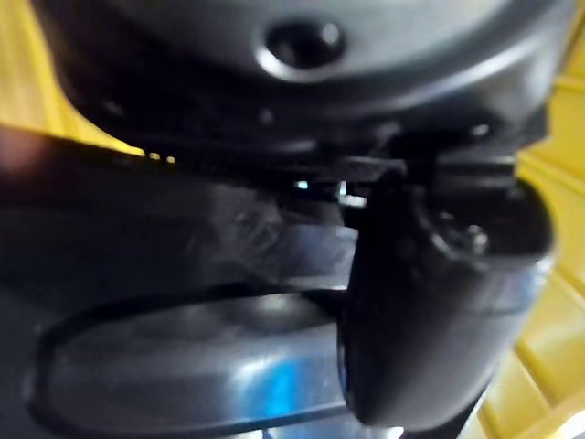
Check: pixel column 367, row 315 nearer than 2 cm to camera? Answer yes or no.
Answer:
no
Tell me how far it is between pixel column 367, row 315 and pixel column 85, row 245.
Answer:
They're about 6.7 cm apart.
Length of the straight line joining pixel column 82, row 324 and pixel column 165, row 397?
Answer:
Looks like 2.9 cm.
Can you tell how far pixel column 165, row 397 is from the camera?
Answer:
About 7.5 cm from the camera.
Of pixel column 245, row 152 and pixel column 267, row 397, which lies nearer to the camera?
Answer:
The closer one is pixel column 245, row 152.
